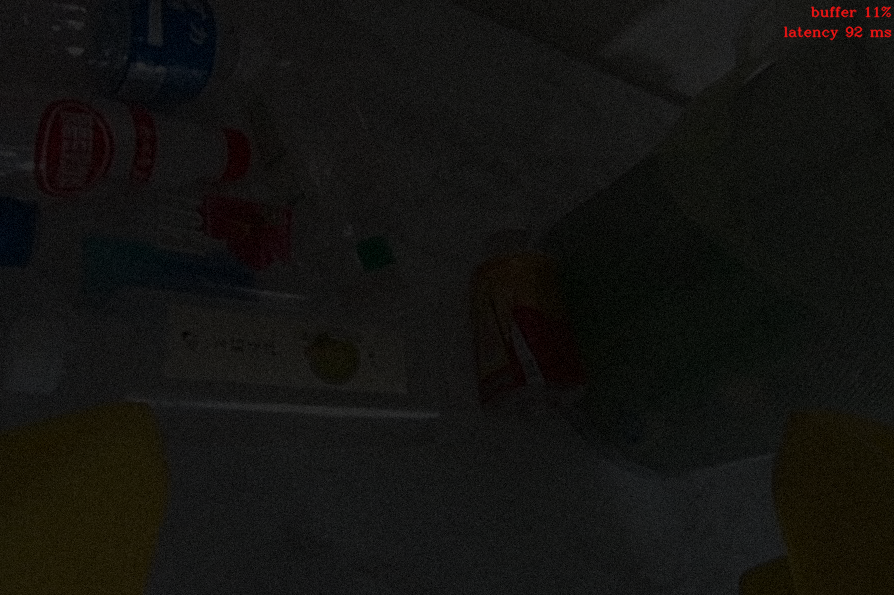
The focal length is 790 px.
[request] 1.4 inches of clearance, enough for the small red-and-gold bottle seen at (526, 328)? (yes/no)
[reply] No.
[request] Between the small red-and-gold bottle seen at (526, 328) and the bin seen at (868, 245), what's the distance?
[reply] 7.7 inches.
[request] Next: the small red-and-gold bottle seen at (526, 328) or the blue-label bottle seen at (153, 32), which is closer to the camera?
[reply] The blue-label bottle.
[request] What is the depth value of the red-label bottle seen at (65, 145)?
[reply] 13.9 inches.
